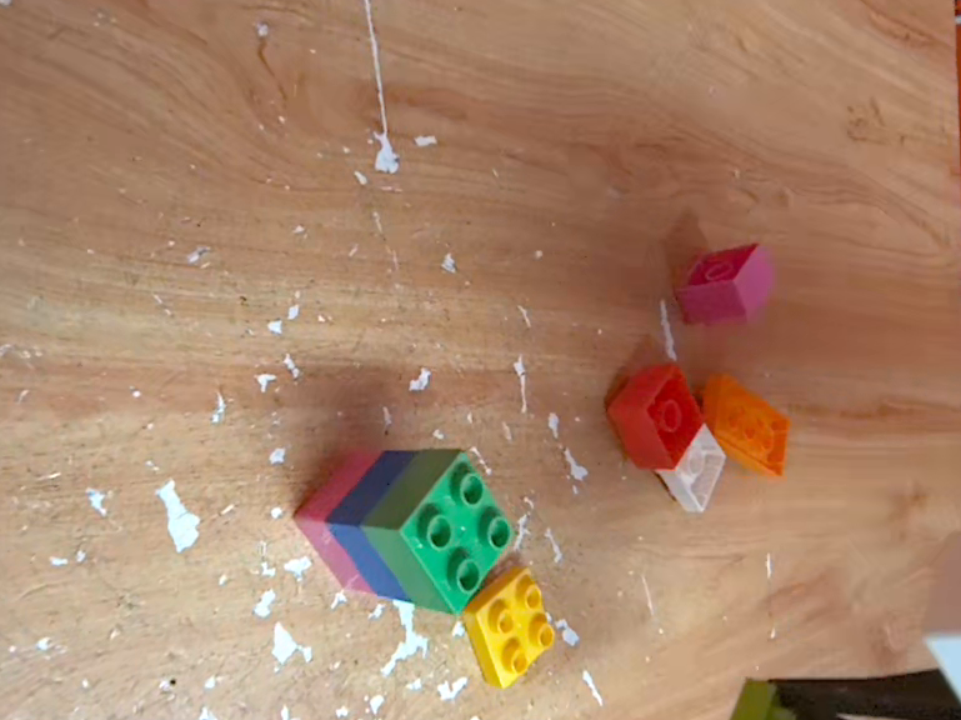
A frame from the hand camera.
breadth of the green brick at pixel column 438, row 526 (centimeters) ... 4
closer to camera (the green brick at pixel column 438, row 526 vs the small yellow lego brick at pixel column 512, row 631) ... green brick
